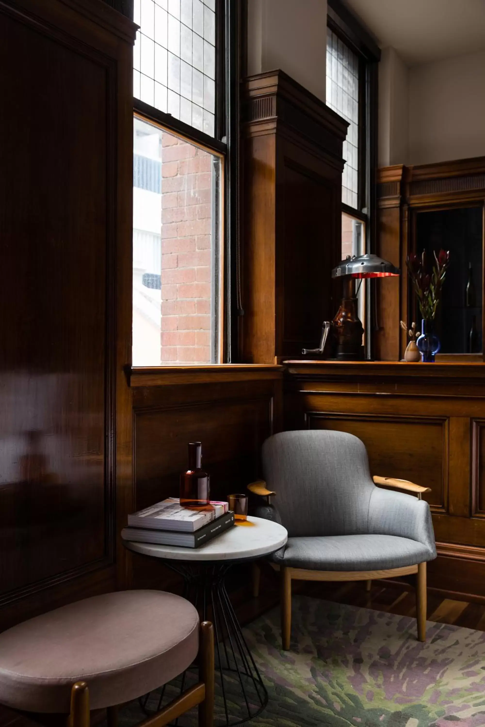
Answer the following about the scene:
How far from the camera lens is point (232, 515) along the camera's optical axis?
2.22 meters

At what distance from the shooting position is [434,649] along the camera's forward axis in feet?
8.52

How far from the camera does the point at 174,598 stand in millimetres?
1866

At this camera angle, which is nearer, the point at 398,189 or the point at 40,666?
the point at 40,666

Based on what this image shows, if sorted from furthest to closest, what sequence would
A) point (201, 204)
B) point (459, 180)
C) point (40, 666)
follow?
point (459, 180) > point (201, 204) > point (40, 666)

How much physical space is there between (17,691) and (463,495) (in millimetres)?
2339

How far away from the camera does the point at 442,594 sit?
10.4 feet

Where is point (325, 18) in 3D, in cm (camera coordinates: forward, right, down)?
(412, 51, -213)

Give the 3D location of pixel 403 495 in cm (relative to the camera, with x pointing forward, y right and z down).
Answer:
(293, 70, 58)

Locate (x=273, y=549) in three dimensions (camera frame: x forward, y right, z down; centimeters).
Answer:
(200, 9, 56)

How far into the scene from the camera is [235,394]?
3070 mm

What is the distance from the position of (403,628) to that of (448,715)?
2.27 ft

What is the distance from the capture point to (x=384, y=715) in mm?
2111

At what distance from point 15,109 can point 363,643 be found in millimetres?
2264

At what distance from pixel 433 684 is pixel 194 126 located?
102 inches

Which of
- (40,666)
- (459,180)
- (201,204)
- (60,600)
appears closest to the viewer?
(40,666)

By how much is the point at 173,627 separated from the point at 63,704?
331 mm

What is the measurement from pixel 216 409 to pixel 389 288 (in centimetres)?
304

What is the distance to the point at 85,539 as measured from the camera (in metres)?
2.14

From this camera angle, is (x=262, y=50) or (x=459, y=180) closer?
(x=262, y=50)

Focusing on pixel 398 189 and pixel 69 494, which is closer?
pixel 69 494

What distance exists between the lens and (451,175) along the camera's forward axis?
5.41m

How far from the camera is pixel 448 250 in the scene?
5.57 metres
